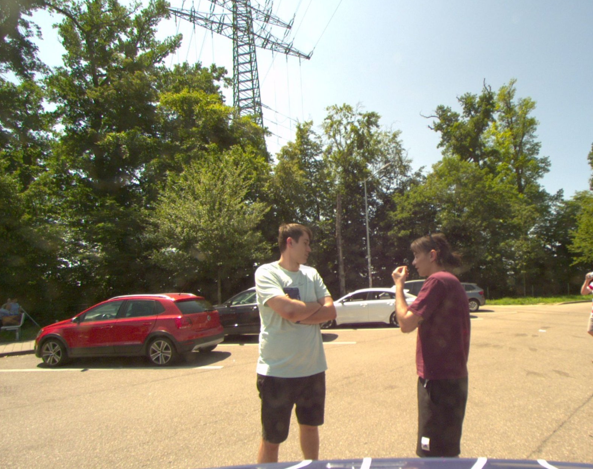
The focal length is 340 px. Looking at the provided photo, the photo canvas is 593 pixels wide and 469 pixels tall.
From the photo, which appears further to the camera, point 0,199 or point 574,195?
point 574,195

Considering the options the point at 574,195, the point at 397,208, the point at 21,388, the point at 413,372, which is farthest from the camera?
the point at 574,195

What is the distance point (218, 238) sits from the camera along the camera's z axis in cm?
1706

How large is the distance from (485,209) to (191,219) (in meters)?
23.2

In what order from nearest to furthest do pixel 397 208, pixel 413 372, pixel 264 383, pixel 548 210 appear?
pixel 413 372, pixel 264 383, pixel 397 208, pixel 548 210

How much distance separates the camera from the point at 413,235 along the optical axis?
25633 millimetres

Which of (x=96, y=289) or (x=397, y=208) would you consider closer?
(x=96, y=289)

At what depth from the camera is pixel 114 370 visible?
7.99 metres

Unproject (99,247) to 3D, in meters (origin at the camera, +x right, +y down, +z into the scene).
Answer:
(-11.88, 1.06, 24.86)

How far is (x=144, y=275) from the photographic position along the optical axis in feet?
76.8

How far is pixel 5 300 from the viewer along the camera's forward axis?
2019 cm

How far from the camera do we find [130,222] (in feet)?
79.4

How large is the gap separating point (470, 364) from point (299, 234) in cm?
2417

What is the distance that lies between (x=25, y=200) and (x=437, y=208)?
83.1ft

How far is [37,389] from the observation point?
22.3 ft

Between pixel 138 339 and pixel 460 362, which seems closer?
pixel 460 362

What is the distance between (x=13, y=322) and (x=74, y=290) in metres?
9.31

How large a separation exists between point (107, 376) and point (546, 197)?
4351 centimetres

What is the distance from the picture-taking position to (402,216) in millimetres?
25883

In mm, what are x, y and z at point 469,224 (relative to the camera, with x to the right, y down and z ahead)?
(14067, -994, 25533)

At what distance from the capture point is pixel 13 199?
1520cm

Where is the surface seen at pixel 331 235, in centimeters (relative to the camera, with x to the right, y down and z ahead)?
(320, 11, 2829)

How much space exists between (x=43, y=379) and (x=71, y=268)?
17498 millimetres
